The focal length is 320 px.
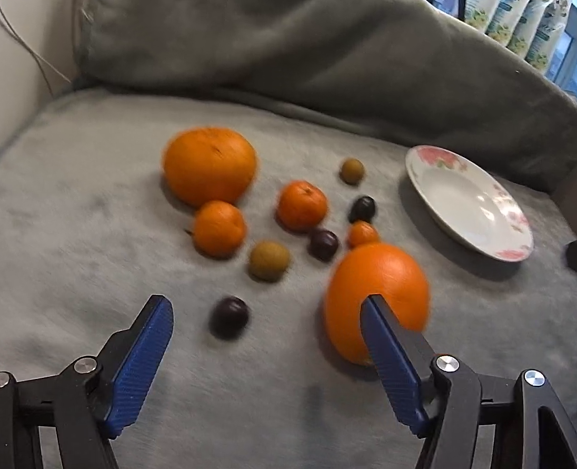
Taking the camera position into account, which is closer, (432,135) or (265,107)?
(265,107)

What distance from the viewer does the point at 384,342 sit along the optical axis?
93 millimetres

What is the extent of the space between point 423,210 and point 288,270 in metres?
0.178

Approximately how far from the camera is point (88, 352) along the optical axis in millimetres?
144

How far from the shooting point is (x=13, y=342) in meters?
0.127

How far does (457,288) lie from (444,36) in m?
0.289

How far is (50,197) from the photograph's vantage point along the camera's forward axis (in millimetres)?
203

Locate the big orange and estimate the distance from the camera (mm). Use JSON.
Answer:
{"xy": [381, 272], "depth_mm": 168}

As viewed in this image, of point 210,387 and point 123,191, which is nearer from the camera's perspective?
point 210,387

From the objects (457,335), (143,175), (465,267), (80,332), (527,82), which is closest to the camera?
(80,332)

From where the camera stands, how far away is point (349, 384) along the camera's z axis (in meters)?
0.176

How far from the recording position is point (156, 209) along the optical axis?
8.96 inches

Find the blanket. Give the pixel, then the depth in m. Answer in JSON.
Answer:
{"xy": [11, 286], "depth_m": 0.147}

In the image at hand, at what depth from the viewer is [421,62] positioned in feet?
1.072

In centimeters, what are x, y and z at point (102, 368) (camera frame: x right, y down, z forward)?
(-4.9, 3.7, 7.2)

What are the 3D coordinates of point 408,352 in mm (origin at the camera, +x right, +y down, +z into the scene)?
(34, 33, 82)

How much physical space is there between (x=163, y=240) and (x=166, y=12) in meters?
0.263

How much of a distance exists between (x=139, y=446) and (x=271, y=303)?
0.118m

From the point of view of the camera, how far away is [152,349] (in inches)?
3.70
